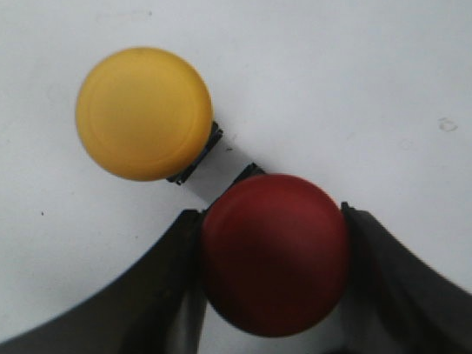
<question>need width of the red button at <275, 253>
I need it in cm. Answer in JSON.</question>
<answer>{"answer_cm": 3.8}</answer>
<question>Estimate depth: the red button at <275, 253>. I need it in cm. Answer in JSON.</question>
<answer>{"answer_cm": 10.5}</answer>
<question>What's the distance from my viewpoint to the yellow button at <143, 113>? I need it in cm. Answer in JSON.</question>
<answer>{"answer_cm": 12.0}</answer>
